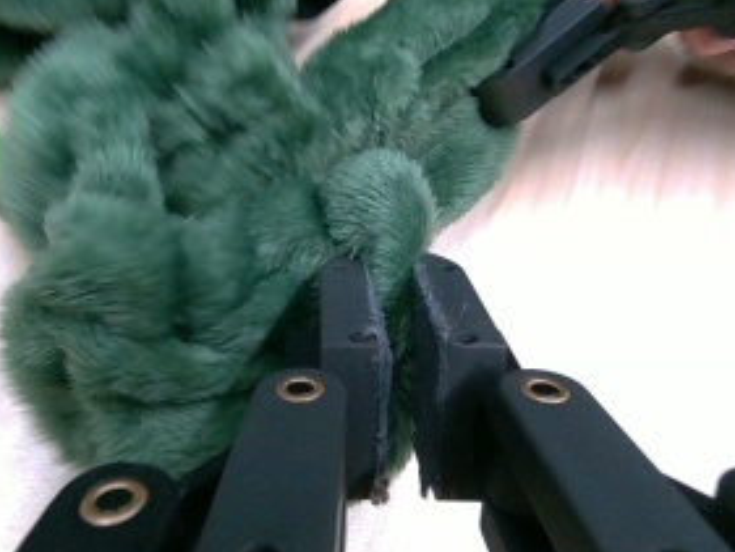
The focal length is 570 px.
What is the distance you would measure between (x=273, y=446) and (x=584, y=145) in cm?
18.9

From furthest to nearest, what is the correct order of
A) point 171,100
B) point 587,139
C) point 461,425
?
point 587,139 > point 171,100 > point 461,425

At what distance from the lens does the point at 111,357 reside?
3.15 inches

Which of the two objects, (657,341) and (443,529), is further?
(657,341)

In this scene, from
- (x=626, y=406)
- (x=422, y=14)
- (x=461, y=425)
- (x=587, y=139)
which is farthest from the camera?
(x=587, y=139)

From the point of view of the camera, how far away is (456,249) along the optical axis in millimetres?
174

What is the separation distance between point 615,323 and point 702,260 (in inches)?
1.90

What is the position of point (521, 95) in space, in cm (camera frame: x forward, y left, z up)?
(16.1, -4.3, 5.1)

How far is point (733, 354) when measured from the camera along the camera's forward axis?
0.178 meters

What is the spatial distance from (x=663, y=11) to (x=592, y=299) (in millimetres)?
81

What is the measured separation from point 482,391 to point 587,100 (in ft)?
0.608

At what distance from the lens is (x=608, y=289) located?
7.07 inches

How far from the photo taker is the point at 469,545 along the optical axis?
0.432 ft

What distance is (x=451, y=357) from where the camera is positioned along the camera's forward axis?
0.253 feet

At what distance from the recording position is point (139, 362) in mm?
81

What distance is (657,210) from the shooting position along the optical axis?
20.3 cm

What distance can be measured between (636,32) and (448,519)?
13.7cm

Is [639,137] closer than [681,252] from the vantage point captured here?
No

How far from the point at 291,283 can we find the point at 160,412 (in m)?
0.029

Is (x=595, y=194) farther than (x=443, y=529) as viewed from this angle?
Yes

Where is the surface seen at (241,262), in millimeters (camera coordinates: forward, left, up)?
(90, 20, 2)

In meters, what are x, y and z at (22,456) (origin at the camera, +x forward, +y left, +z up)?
(0.118, 0.074, -0.039)

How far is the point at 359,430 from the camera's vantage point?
0.081 meters
